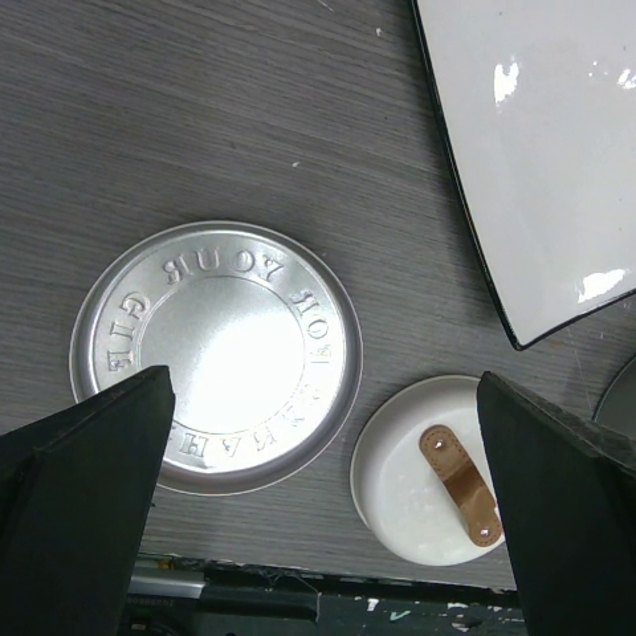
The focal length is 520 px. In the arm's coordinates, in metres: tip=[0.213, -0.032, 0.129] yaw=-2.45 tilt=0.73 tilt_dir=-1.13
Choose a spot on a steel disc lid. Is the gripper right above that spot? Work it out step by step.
Steel disc lid: at (223, 301)
Spot straight below the gripper: (274, 313)
Offset right in the image ~ -0.025 m
Offset up in the image ~ 0.006 m
Image right, in the arm's axes = (cos(yaw), sin(yaw)) = (cos(-2.45), sin(-2.45)) = (-0.770, -0.638)
Image up, in the arm's axes = (-sin(yaw), cos(yaw)) = (0.638, -0.770)
Move = offset right * image right + offset up * image up = -0.025 * (-0.770, -0.638) + 0.006 * (0.638, -0.770) = (0.023, 0.011) m
Goal = tip + move = (0.213, -0.032) + (0.023, 0.011) = (0.236, -0.021) m
Distance to move = sqrt(0.023**2 + 0.011**2) = 0.025 m
Lined up (within 0.02 m)? 0.025 >= 0.02, so no
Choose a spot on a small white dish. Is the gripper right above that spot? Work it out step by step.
Small white dish: at (403, 502)
Spot straight below the gripper: (274, 313)
Offset right in the image ~ 0.065 m
Offset up in the image ~ -0.099 m
Image right, in the arm's axes = (cos(yaw), sin(yaw)) = (cos(-2.45), sin(-2.45)) = (-0.770, -0.638)
Image up, in the arm's axes = (-sin(yaw), cos(yaw)) = (0.638, -0.770)
Move = offset right * image right + offset up * image up = 0.065 * (-0.770, -0.638) + (-0.099) * (0.638, -0.770) = (-0.113, 0.035) m
Goal = tip + move = (0.213, -0.032) + (-0.113, 0.035) = (0.100, 0.003) m
Distance to move = sqrt((-0.113)**2 + 0.035**2) = 0.118 m
Lined up (within 0.02 m)? 0.118 >= 0.02, so no
